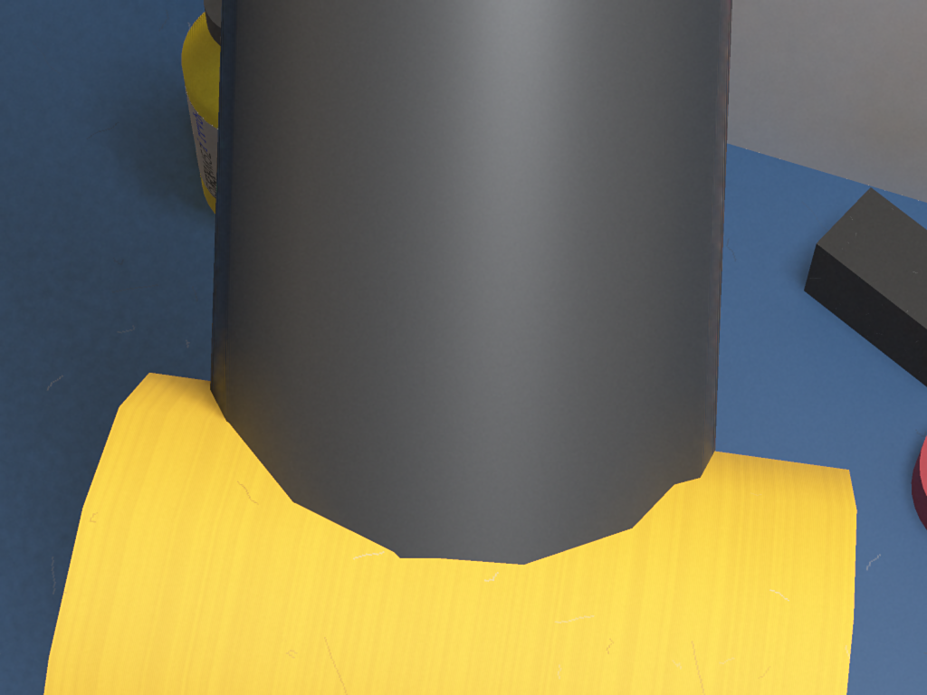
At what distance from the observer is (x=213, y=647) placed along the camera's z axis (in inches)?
14.88

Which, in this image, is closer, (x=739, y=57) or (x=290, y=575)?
(x=290, y=575)

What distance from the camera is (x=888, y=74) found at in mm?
958

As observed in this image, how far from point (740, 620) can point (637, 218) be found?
2.30 inches

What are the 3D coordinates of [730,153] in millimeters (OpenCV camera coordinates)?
(100, -73, 1034)

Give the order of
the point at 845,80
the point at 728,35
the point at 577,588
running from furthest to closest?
1. the point at 845,80
2. the point at 728,35
3. the point at 577,588

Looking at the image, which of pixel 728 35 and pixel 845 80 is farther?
pixel 845 80

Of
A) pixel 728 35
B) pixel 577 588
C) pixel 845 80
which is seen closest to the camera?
pixel 577 588

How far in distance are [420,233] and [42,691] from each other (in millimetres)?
593

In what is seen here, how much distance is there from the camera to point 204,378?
0.993 meters

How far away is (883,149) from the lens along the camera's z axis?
39.47 inches

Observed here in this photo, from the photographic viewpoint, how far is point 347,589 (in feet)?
1.252

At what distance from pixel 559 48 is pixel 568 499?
63mm

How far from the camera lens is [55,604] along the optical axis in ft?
3.137

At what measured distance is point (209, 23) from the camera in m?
0.917

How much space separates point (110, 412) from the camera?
987 millimetres

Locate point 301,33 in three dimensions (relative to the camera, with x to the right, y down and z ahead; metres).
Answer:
(-0.023, -0.045, 0.389)

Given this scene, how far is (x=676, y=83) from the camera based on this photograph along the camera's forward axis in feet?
1.294

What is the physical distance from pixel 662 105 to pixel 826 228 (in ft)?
2.092

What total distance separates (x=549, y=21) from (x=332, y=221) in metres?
0.041

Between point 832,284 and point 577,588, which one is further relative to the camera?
point 832,284

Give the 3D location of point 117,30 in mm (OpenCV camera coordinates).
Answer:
(-133, -122, 1055)

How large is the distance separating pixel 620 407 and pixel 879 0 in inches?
21.94
